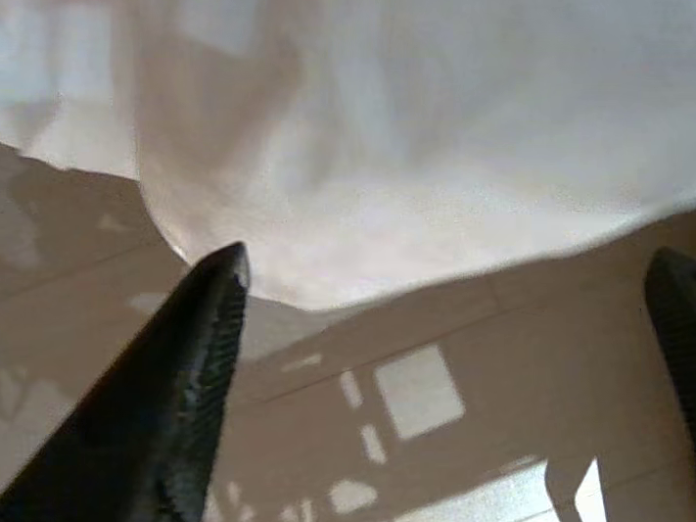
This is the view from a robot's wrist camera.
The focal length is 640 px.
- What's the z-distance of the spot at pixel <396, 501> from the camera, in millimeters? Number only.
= 624
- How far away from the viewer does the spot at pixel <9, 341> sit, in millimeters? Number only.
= 672
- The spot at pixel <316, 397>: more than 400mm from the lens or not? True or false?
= True.
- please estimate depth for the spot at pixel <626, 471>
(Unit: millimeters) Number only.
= 598
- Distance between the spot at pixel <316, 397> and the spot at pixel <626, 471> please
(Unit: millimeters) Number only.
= 314
